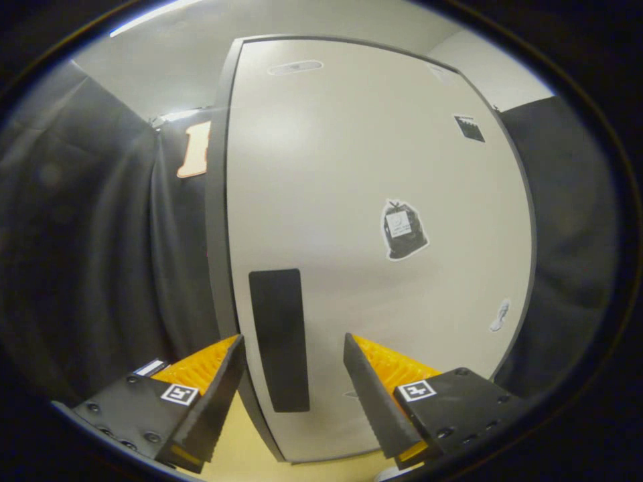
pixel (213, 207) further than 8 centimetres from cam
Yep.
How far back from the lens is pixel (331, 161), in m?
0.160 metres.
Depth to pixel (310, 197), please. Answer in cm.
15.7 centimetres.
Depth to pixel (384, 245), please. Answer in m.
0.163 metres.
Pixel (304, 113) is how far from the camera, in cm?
15.9 centimetres.
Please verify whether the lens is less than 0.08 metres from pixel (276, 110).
Nope.
